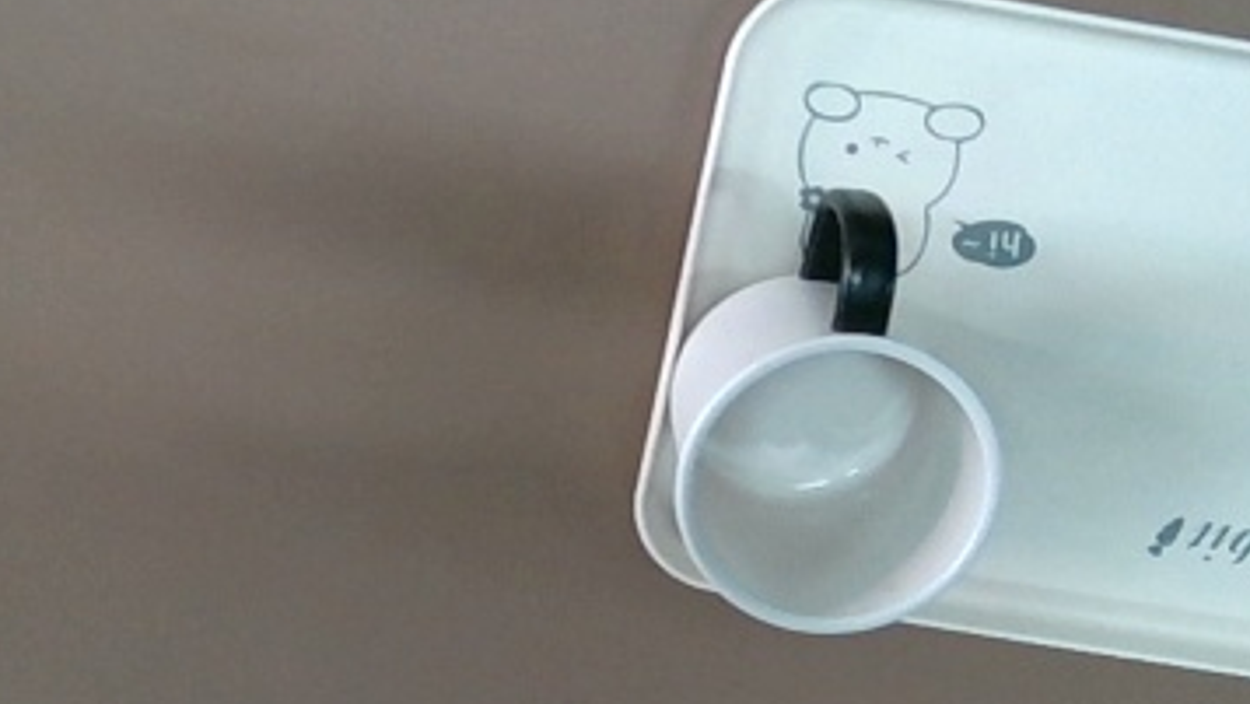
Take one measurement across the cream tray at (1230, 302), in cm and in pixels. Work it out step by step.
Physical span ≈ 22.3 cm
Opposite edges: (1072, 646), (1176, 32)
Span in pixels = sqrt((1176 - 1072)^2 + (646 - 32)^2) = 623 px
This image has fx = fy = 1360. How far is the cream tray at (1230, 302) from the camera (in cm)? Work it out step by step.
Depth = focal length * physical span / span in pixels = 1360 * 22.3 / 623 = 48.7 cm
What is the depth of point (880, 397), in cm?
47.4
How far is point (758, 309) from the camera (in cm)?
43.6
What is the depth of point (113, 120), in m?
0.46
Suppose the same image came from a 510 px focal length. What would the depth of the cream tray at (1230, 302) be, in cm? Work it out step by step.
Depth = focal length * physical span / span in pixels = 510 * 22.3 / 623 = 18.3 cm
